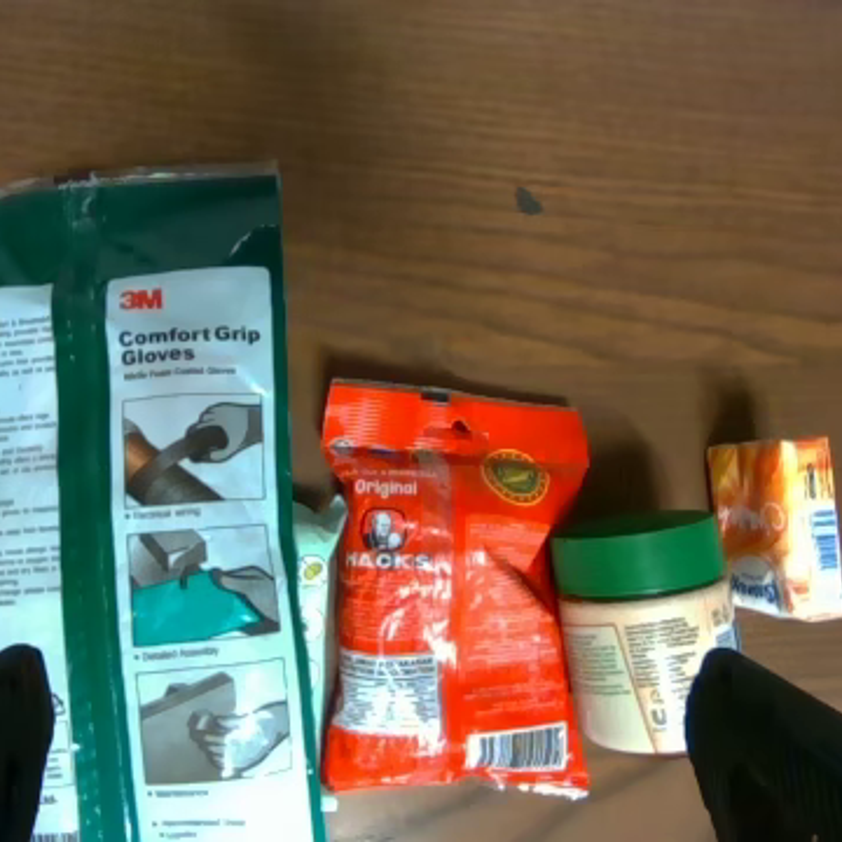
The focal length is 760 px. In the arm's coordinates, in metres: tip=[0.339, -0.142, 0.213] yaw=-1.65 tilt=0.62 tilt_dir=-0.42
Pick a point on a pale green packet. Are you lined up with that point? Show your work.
Pale green packet: at (319, 527)
Going straight down, the gripper lands at: (242, 577)
Gap right in the image ≈ 0.031 m
Gap up in the image ≈ 0.017 m
Image right, in the arm's axes = (cos(yaw), sin(yaw)) = (cos(-1.65), sin(-1.65)) = (-0.079, -0.997)
Image up, in the arm's axes = (-sin(yaw), cos(yaw)) = (0.997, -0.079)
Move = gap right * image right + gap up * image up = 0.031 * (-0.079, -0.997) + 0.017 * (0.997, -0.079) = (0.015, -0.032) m
Target = tip + move = (0.339, -0.142) + (0.015, -0.032) = (0.354, -0.174) m
Length of the move = sqrt(0.015^2 + (-0.032)^2) = 0.035 m
Lined up (within 0.02 m)? 0.035 >= 0.02, so no
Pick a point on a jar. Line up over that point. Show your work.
Jar: at (642, 583)
Going straight down, the gripper lands at: (242, 577)
Gap right in the image ≈ 0.145 m
Gap up in the image ≈ -0.002 m
Image right, in the arm's axes = (cos(yaw), sin(yaw)) = (cos(-1.65), sin(-1.65)) = (-0.079, -0.997)
Image up, in the arm's axes = (-sin(yaw), cos(yaw)) = (0.997, -0.079)
Move = gap right * image right + gap up * image up = 0.145 * (-0.079, -0.997) + (-0.002) * (0.997, -0.079) = (-0.013, -0.144) m
Target = tip + move = (0.339, -0.142) + (-0.013, -0.144) = (0.326, -0.286) m
Length of the move = sqrt((-0.013)^2 + (-0.144)^2) = 0.145 m
Lined up before moving (within 0.02 m)? 0.145 >= 0.02, so no
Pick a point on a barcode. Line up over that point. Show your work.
Barcode: at (532, 747)
Going straight down, the gripper lands at: (242, 577)
Gap right in the image ≈ 0.116 m
Gap up in the image ≈ -0.068 m
Image right, in the arm's axes = (cos(yaw), sin(yaw)) = (cos(-1.65), sin(-1.65)) = (-0.079, -0.997)
Image up, in the arm's axes = (-sin(yaw), cos(yaw)) = (0.997, -0.079)
Move = gap right * image right + gap up * image up = 0.116 * (-0.079, -0.997) + (-0.068) * (0.997, -0.079) = (-0.077, -0.110) m
Target = tip + move = (0.339, -0.142) + (-0.077, -0.110) = (0.262, -0.252) m
Length of the move = sqrt((-0.077)^2 + (-0.110)^2) = 0.134 m
Lined up before moving (within 0.02 m)? 0.134 >= 0.02, so no
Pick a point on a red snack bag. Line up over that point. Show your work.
Red snack bag: at (459, 466)
Going straight down, the gripper lands at: (242, 577)
Gap right in the image ≈ 0.086 m
Gap up in the image ≈ 0.042 m
Image right, in the arm's axes = (cos(yaw), sin(yaw)) = (cos(-1.65), sin(-1.65)) = (-0.079, -0.997)
Image up, in the arm's axes = (-sin(yaw), cos(yaw)) = (0.997, -0.079)
Move = gap right * image right + gap up * image up = 0.086 * (-0.079, -0.997) + 0.042 * (0.997, -0.079) = (0.035, -0.089) m
Target = tip + move = (0.339, -0.142) + (0.035, -0.089) = (0.374, -0.231) m
Length of the move = sqrt(0.035^2 + (-0.089)^2) = 0.096 m
Lined up before moving (within 0.02 m)? 0.096 >= 0.02, so no
